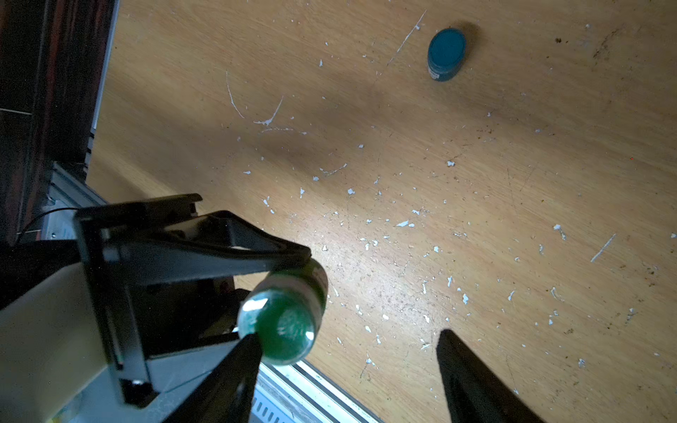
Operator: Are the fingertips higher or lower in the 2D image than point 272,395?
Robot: Higher.
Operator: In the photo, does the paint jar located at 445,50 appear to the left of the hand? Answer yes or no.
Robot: No.
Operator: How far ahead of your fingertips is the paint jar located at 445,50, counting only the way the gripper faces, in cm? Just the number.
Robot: 19.5
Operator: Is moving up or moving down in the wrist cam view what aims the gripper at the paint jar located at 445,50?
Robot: up
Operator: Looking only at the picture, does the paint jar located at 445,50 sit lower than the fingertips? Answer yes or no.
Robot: No.
